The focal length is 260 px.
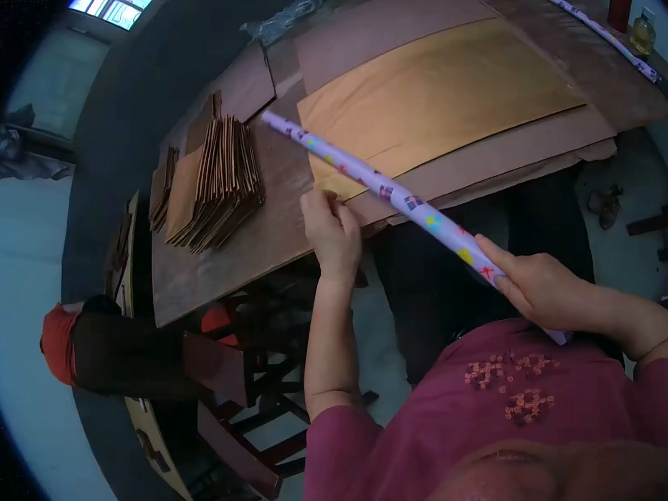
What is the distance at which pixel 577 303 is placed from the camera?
16.0cm

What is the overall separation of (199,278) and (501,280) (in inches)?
25.49

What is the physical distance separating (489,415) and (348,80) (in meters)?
0.59

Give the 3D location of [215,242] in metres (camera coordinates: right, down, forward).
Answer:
(-0.281, -0.021, 0.565)

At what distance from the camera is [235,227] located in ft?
1.76

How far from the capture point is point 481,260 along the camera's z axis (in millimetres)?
267

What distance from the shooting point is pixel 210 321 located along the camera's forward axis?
87.7 centimetres

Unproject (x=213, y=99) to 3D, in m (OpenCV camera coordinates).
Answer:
(-0.442, -0.533, 0.725)

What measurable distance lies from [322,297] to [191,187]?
400mm

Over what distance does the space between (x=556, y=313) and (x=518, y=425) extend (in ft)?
0.38

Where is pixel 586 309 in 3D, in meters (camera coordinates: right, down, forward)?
(0.243, 0.055, 0.152)

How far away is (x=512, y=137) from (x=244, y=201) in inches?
18.91

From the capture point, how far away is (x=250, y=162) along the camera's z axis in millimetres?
527

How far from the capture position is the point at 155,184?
825 mm

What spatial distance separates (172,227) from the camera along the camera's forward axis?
48.4 centimetres

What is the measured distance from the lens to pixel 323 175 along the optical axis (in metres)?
0.42

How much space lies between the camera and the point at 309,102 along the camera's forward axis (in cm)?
49.2
